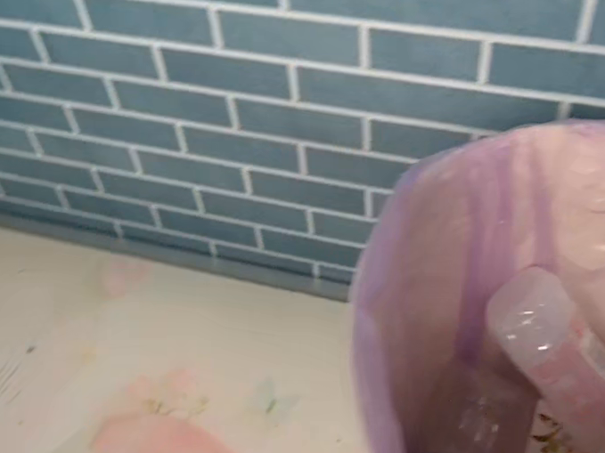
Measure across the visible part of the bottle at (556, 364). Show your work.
True size ≈ 5.0 cm
Edges: (532, 383), (595, 336)
Size in the image = √((595 − 532)² + (383 − 336)²) = 79 px
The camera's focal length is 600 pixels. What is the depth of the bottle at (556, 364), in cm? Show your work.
Distance from the camera = focal length × true size ÷ size in the image = 600 × 5.0 ÷ 79 = 38.0 cm
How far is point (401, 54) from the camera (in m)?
0.466
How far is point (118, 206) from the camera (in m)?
0.692
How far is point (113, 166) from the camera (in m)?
0.649
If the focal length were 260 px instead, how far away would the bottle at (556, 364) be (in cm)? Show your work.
Distance from the camera = focal length × true size ÷ size in the image = 260 × 5.0 ÷ 79 = 16.5 cm
